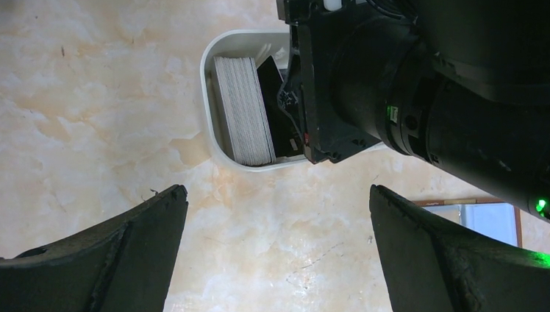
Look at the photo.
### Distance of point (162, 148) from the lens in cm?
28.1

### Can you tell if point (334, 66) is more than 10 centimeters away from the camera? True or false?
true

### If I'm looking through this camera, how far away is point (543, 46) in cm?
6.1

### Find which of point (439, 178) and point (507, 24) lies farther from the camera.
point (439, 178)

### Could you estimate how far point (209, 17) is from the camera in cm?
30.3

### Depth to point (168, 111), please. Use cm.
28.5

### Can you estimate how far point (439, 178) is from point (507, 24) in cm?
33.5

